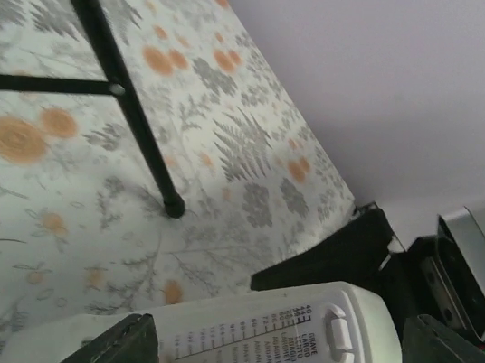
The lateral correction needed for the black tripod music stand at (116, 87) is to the left.
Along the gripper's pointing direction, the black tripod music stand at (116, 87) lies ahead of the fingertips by one hundred forty-nine millimetres.
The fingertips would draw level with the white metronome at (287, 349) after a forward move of twenty-three millimetres.
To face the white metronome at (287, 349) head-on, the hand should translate two millimetres to the right and twenty-nine millimetres down.
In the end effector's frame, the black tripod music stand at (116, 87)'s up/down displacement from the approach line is thirty-four millimetres up.
